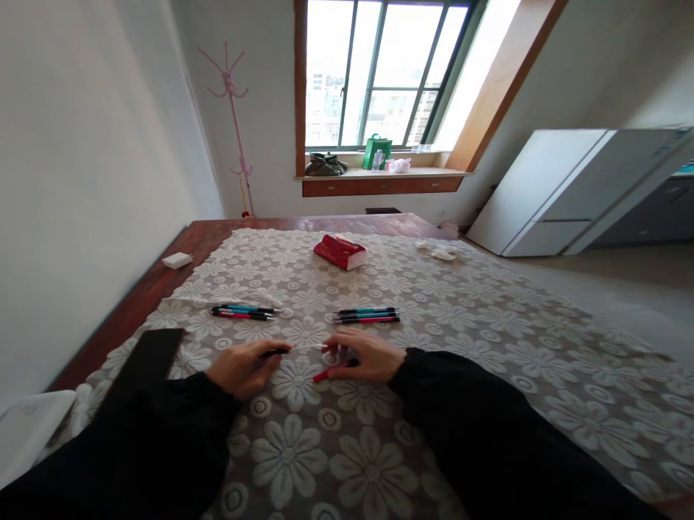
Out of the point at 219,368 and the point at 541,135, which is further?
the point at 541,135

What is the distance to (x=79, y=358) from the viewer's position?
0.30 meters

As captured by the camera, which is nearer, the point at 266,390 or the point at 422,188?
the point at 266,390

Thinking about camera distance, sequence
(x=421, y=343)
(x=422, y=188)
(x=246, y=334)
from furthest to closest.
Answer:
(x=422, y=188)
(x=421, y=343)
(x=246, y=334)

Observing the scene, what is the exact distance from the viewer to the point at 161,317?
0.39m

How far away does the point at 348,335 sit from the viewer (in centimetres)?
36.5

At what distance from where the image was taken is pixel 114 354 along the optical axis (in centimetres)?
31.5

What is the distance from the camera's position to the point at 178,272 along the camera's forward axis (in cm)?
52.3

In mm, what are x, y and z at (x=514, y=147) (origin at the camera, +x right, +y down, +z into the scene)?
(1209, -1108, 1973)

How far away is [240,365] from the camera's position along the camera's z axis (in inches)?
10.88

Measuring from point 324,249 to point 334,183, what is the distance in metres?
1.43

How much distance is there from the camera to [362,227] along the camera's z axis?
2.949ft

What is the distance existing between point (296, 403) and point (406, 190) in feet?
7.01

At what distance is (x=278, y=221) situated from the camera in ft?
2.98

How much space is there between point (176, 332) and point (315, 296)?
0.956 ft

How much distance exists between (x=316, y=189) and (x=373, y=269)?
150.4 centimetres

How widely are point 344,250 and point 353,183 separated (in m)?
1.50

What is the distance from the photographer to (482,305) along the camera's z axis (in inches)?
21.97

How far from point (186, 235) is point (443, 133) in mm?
2558

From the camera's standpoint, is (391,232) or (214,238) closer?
(214,238)

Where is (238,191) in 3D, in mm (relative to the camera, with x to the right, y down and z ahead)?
(-797, -681, 1528)

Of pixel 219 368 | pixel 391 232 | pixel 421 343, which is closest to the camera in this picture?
pixel 219 368

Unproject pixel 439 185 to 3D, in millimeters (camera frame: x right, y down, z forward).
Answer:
(760, -849, 2134)
